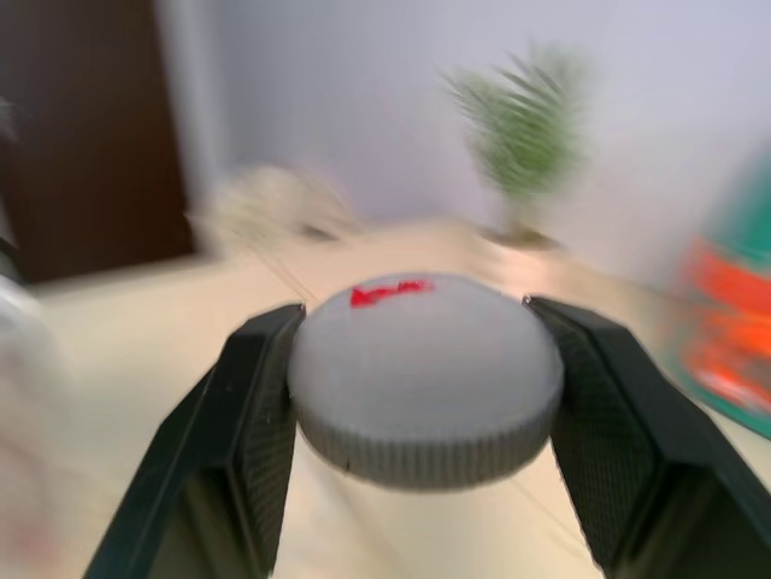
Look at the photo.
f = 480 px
Query: Across, is the lid bigger than 2 cm?
Result: yes
Query: The lid is how far from the camera (cm)?
Result: Its depth is about 7.6 cm.
